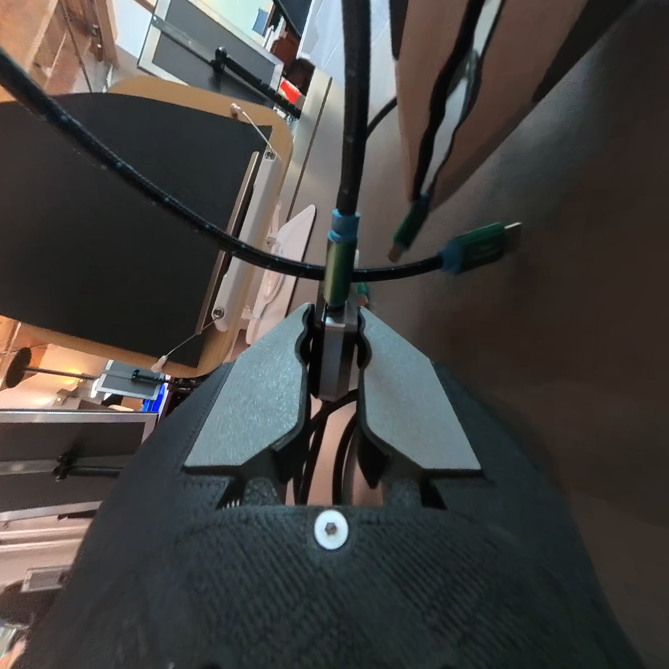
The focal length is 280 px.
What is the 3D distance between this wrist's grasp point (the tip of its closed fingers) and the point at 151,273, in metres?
0.256

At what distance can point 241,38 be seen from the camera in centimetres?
75.6

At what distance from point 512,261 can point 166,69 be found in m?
0.947

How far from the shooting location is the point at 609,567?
0.298 feet

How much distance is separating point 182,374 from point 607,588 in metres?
0.328

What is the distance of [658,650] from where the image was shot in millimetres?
79

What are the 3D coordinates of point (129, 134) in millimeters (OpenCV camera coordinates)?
(-241, -235, 331)

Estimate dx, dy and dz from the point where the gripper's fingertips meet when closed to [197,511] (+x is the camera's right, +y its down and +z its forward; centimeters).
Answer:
(-2.7, 5.1, -9.6)

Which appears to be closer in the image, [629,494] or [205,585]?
[205,585]

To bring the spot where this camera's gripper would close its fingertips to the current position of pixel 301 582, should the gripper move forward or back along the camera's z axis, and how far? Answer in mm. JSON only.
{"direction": "back", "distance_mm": 108}

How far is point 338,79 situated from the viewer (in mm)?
288

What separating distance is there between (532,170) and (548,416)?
128mm

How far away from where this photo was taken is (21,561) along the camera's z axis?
4792mm

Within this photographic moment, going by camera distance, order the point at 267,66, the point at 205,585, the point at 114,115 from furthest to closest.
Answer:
1. the point at 267,66
2. the point at 114,115
3. the point at 205,585

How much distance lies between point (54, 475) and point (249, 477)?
0.806m

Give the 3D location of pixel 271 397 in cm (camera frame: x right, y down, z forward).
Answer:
(-1.8, 1.8, 8.1)

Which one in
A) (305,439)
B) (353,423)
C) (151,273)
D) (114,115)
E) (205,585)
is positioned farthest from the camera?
(114,115)

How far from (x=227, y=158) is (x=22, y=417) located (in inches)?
26.46

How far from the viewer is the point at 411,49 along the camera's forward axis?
0.394ft

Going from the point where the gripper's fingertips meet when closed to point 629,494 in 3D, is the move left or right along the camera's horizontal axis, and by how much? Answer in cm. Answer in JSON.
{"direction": "right", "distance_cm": 9.7}

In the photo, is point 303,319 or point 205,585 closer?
point 205,585

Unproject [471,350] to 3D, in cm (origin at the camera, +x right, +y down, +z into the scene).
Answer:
(7.4, 0.8, 15.1)

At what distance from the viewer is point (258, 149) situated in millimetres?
323

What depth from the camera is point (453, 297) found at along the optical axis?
17.0cm

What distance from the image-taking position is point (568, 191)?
13.3 cm

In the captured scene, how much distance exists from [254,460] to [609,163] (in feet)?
0.597

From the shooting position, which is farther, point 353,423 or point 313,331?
point 353,423
